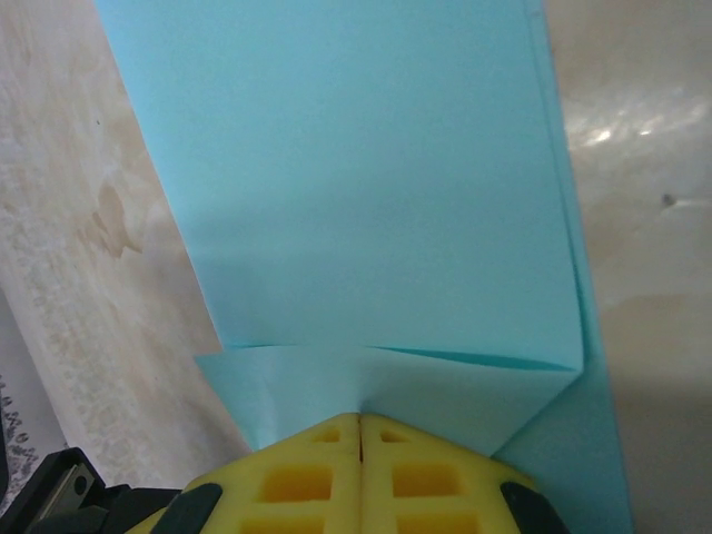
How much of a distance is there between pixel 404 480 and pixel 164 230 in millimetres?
104

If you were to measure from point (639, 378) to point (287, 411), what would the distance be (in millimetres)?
82

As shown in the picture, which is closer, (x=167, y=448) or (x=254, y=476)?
(x=254, y=476)

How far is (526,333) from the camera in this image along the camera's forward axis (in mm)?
60

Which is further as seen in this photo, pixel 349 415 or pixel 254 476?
pixel 349 415

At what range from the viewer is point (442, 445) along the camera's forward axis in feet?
0.248

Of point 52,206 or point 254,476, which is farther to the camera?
point 52,206

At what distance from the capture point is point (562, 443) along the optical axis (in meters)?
0.062

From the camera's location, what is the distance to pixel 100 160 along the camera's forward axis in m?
0.154

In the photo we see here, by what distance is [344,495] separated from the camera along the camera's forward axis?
6.1cm

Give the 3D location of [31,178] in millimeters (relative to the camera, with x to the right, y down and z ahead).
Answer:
(-179, -51, 239)

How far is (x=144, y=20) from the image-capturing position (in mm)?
104

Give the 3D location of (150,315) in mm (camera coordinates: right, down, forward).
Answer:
(-80, 17, 170)

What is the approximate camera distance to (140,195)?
13.8 centimetres

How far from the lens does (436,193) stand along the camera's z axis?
63 mm

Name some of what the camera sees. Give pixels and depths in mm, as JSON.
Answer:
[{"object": "worktop", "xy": [635, 168], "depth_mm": 45}]

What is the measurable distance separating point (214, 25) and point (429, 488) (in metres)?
0.095

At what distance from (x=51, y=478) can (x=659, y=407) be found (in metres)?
0.174
